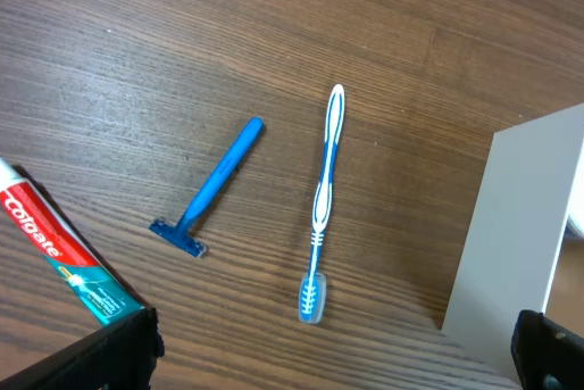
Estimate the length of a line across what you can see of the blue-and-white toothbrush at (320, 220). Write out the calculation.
Physical span ≈ 18.5 cm
Opposite edges: (309, 323), (335, 86)
Span in the image = √((335 - 309)² + (323 - 86)²) = 238 px
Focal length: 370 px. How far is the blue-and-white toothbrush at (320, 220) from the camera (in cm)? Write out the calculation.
Distance = focal length · physical span / span in the image = 370 · 18.5 / 238 = 28.8 cm
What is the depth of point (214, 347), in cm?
27.8
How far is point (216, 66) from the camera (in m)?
0.286
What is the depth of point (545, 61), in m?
0.344
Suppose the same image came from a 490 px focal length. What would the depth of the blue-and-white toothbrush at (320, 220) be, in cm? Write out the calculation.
Distance = focal length · physical span / span in the image = 490 · 18.5 / 238 = 38.1 cm
